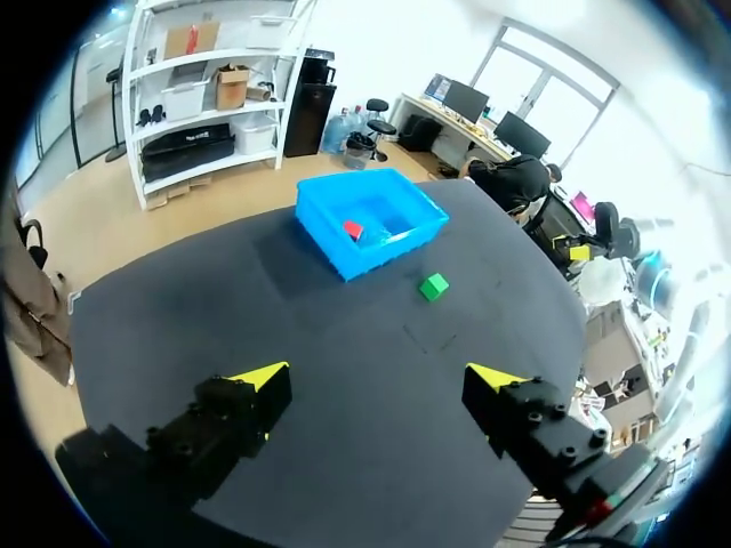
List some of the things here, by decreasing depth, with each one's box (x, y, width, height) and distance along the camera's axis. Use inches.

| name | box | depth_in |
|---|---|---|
| black bag | [397, 114, 45, 38] | 98.6 |
| computer monitor | [425, 73, 26, 29] | 81.3 |
| computer monitor | [495, 112, 56, 47] | 77.9 |
| black stool | [366, 98, 30, 64] | 76.9 |
| computer monitor | [443, 81, 46, 42] | 71.8 |
| blue water bottle | [321, 107, 29, 47] | 71.5 |
| trash can | [344, 132, 32, 38] | 71.3 |
| white metal shelf | [144, 147, 134, 48] | 52.5 |
| white storage box | [230, 112, 46, 43] | 50.0 |
| blue plastic bin | [296, 169, 153, 112] | 18.8 |
| green cube | [419, 273, 30, 28] | 14.4 |
| red cube | [343, 220, 20, 21] | 14.4 |

